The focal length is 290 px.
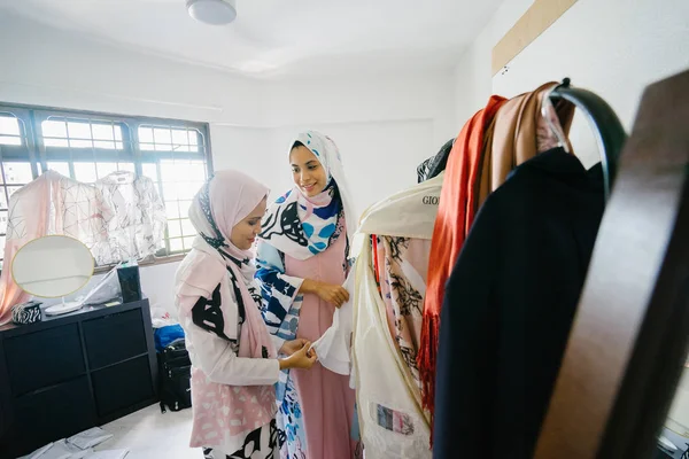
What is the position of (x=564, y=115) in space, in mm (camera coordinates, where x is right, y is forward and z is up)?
(288, 382, 150)

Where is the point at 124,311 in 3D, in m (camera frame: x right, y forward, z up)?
(-1.55, 2.05, -0.58)

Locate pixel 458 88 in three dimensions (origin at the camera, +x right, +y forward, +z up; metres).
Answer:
(1.16, 2.95, 1.42)

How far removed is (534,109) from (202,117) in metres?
3.29

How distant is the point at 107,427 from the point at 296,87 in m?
3.36

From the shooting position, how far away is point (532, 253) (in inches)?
13.5

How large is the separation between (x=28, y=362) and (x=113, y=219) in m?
1.06

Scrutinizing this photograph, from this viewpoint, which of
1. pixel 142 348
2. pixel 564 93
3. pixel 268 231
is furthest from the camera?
pixel 142 348

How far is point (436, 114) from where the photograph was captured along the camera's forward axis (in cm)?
316

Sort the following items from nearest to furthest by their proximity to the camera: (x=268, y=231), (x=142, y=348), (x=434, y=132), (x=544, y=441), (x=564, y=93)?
1. (x=544, y=441)
2. (x=564, y=93)
3. (x=268, y=231)
4. (x=142, y=348)
5. (x=434, y=132)

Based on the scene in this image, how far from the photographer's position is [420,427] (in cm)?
60

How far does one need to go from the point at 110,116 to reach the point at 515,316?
11.2ft

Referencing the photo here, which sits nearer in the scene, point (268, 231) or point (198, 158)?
point (268, 231)

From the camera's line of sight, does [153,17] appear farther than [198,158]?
No

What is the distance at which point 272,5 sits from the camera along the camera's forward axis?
1885 mm

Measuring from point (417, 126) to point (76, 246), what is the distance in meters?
3.21

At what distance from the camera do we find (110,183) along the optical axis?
237 centimetres

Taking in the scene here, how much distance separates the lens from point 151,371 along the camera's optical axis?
218 cm

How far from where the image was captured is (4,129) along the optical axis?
2.19m

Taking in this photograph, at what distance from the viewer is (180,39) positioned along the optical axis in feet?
7.58

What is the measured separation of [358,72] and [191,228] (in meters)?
2.48

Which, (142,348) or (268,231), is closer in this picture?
(268,231)

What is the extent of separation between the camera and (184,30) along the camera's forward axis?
7.14 ft
